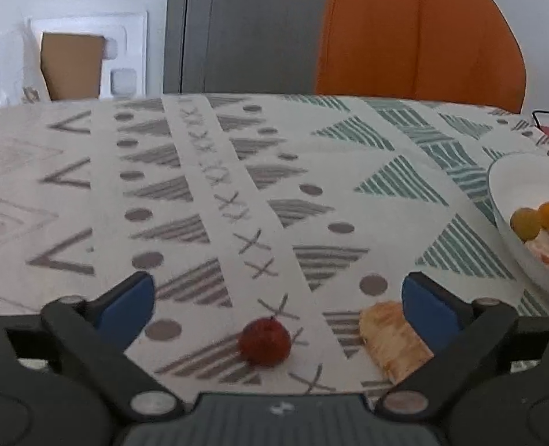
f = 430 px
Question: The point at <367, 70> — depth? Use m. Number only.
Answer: 0.66

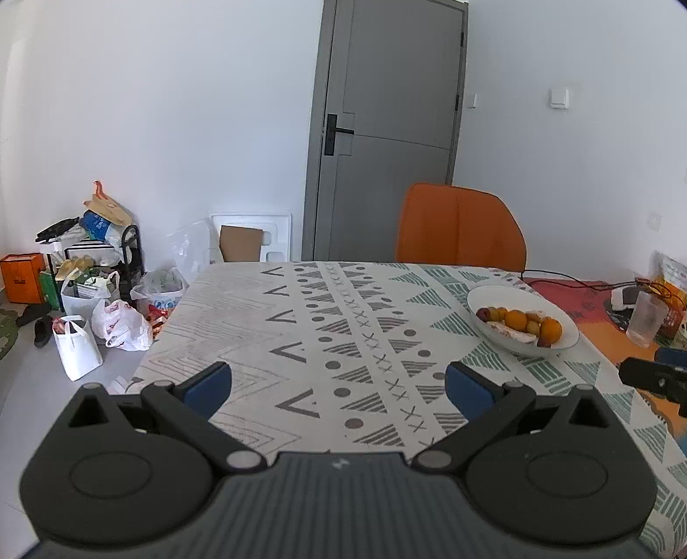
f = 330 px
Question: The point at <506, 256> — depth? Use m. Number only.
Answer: 0.96

